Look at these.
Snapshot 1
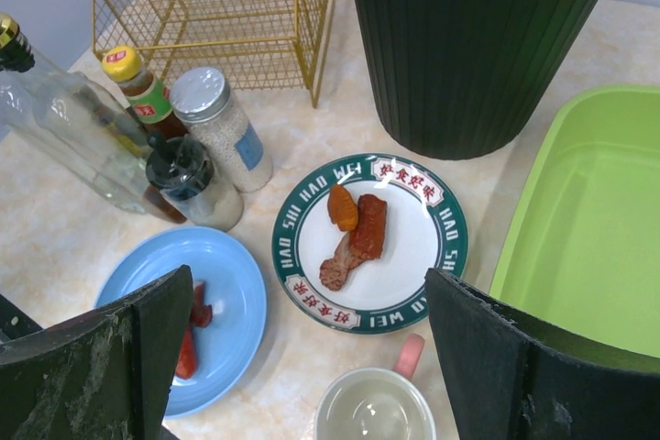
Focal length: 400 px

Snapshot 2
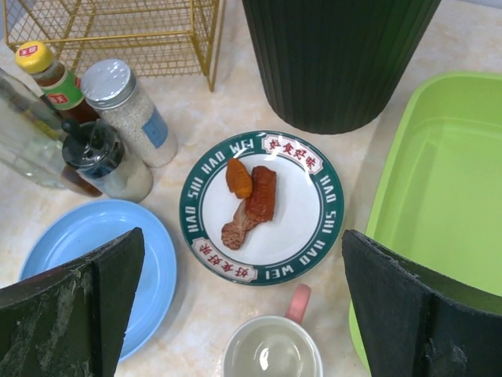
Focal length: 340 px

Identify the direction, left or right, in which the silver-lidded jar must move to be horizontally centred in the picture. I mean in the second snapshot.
Right.
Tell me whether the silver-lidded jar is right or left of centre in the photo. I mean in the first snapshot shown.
Left.
